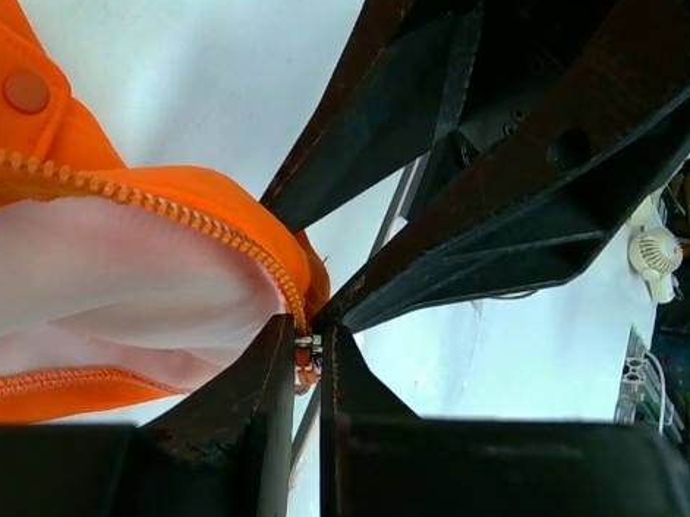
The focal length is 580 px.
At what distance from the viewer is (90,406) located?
0.22 metres

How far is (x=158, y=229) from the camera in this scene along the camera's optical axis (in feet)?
0.46

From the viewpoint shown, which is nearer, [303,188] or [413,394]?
[303,188]

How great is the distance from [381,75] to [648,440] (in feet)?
0.40

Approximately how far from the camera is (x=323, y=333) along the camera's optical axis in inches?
5.68

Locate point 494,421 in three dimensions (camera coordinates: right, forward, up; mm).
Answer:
(9, 34, -10)

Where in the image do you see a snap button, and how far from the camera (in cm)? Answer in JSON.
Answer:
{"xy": [25, 91], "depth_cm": 21.2}

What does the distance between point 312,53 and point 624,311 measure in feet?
1.99

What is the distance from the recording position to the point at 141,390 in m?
0.24

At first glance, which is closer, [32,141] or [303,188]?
[303,188]

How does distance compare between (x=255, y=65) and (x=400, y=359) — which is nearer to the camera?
(x=255, y=65)

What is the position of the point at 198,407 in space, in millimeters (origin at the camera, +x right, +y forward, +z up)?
(-22, 87, -23)

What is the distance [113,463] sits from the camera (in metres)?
0.03

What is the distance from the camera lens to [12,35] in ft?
0.69

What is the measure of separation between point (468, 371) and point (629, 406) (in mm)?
417

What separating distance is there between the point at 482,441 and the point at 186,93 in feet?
0.92

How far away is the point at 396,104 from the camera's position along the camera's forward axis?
0.506 feet

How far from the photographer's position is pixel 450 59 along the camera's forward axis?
0.15m
